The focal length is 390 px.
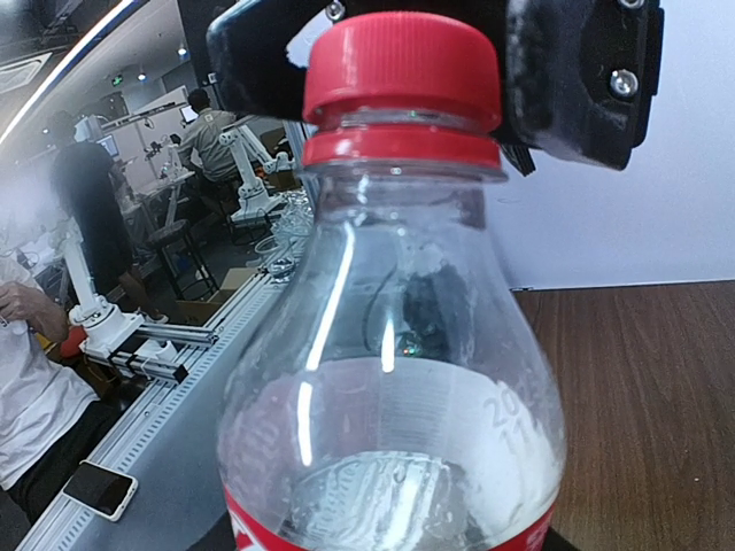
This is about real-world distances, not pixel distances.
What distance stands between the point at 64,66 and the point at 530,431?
530.5 cm

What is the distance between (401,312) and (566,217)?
62.7 centimetres

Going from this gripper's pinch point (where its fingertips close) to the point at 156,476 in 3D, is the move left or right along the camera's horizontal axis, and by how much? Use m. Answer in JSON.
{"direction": "left", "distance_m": 0.321}

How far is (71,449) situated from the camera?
643 millimetres

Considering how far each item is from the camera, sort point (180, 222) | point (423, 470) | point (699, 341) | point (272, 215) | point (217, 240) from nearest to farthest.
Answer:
1. point (423, 470)
2. point (699, 341)
3. point (272, 215)
4. point (180, 222)
5. point (217, 240)

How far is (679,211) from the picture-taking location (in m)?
0.511

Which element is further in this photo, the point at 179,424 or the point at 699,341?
the point at 179,424

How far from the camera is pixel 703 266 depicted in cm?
53.4

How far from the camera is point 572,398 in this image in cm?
42.2

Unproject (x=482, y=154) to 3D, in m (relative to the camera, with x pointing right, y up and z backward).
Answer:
(0.018, 0.020, -0.061)

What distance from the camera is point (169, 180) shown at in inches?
123.53

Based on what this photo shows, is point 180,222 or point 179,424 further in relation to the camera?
point 180,222

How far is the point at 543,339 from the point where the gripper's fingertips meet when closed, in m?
0.504

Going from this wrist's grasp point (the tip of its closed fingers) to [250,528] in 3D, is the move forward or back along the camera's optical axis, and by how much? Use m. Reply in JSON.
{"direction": "back", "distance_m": 0.036}

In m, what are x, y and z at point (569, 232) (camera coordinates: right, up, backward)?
(0.333, 0.069, -0.604)

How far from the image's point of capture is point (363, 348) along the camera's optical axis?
0.061 metres

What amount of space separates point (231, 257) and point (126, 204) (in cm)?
98.9

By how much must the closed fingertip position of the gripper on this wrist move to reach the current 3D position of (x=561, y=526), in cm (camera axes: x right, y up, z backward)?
(18.1, -19.1, -20.1)

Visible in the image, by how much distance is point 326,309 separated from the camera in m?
0.063

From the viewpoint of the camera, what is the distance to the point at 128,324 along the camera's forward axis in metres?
0.818

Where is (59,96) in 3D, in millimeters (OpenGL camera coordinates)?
(-3719, 2087, -3233)

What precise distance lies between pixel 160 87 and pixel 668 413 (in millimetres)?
4575

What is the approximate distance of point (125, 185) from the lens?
9.059 feet

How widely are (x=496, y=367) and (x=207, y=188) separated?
3.714 m

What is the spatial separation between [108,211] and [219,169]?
109.3cm

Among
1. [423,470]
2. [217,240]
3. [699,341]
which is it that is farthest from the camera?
[217,240]
